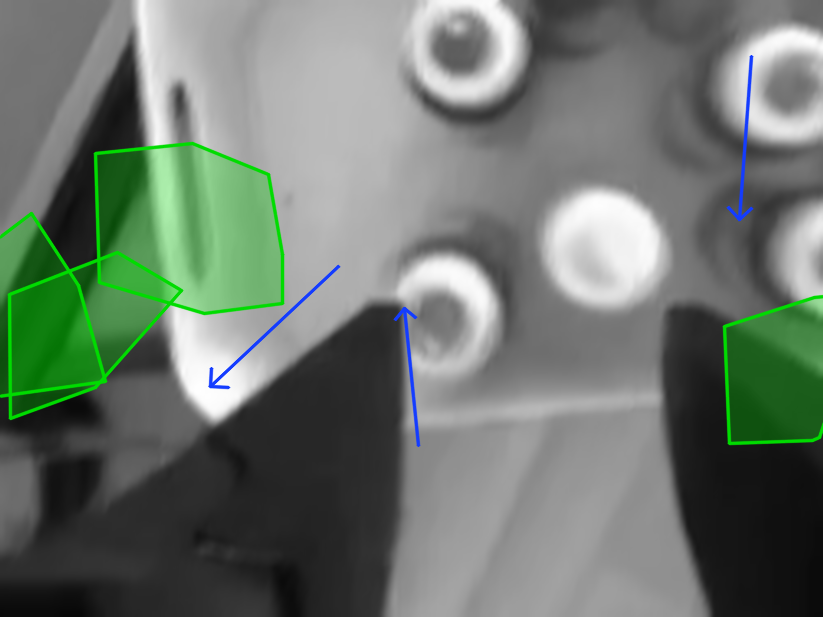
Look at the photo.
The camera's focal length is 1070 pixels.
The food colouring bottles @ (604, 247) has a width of 3.2 cm.
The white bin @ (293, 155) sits 34.8 cm from the camera.
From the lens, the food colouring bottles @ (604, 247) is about 23.8 cm away.
